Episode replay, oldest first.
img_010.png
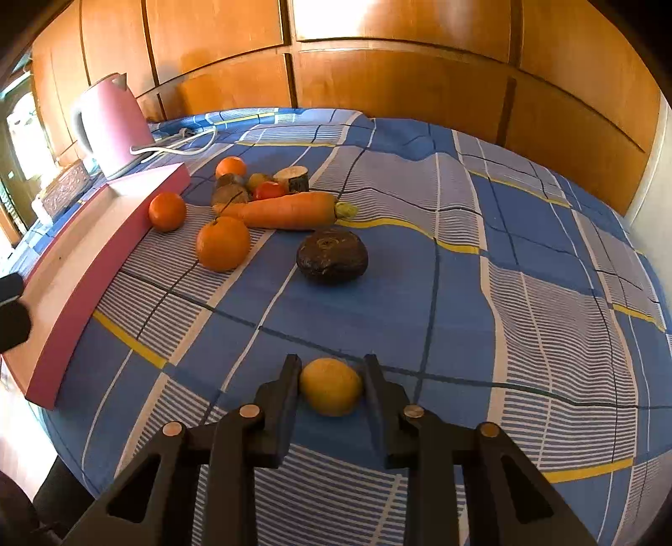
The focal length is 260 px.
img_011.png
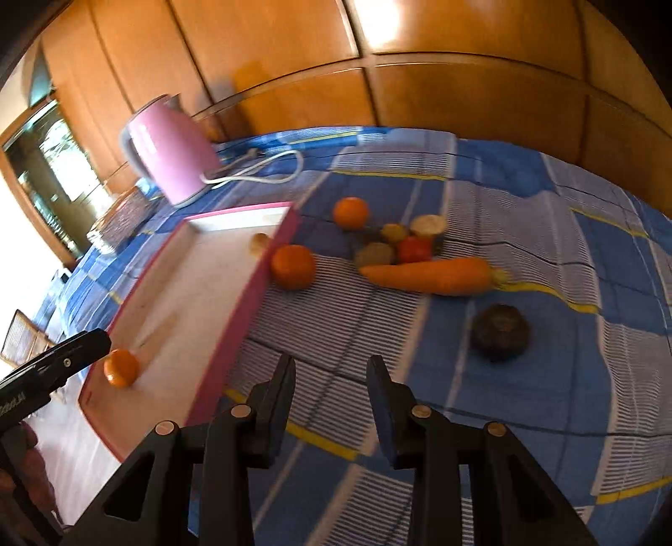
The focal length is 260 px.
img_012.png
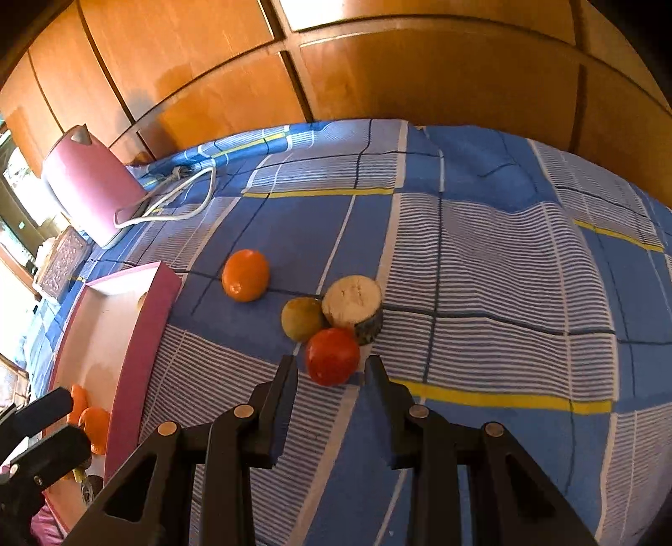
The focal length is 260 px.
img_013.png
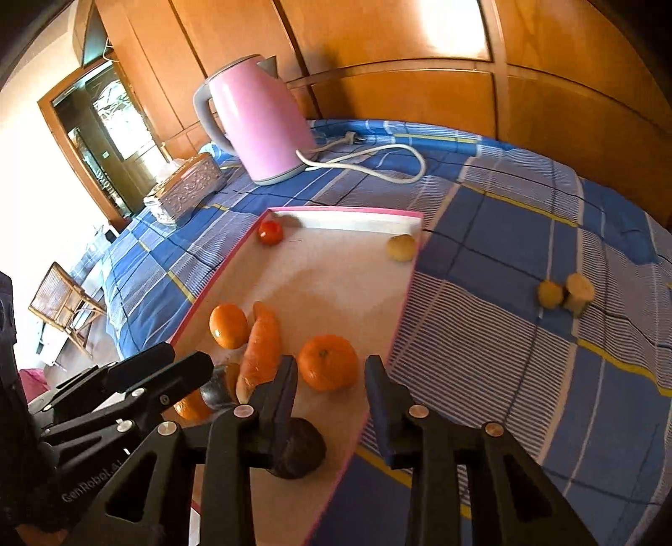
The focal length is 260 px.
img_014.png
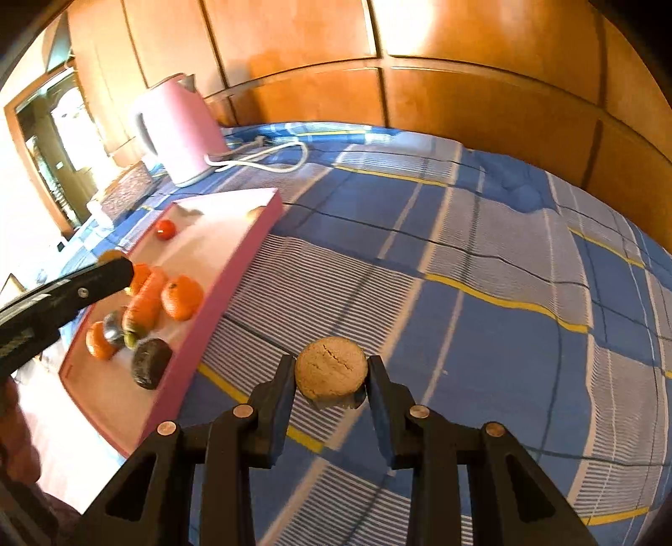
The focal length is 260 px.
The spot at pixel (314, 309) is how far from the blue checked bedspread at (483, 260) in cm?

15.8cm

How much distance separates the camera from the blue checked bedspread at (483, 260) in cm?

20.6cm

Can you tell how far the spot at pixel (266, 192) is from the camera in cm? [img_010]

20.7cm

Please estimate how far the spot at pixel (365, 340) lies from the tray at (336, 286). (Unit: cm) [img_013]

6.3cm

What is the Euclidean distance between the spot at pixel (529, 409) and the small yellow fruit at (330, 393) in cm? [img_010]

10.5cm

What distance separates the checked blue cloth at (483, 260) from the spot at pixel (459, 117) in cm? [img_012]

23.2cm

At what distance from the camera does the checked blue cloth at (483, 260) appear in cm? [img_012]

15.0cm

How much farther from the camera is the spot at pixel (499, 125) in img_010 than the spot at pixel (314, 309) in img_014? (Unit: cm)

10.3cm

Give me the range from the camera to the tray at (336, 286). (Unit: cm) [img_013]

23.5cm

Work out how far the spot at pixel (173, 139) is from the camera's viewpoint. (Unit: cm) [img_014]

36.7cm

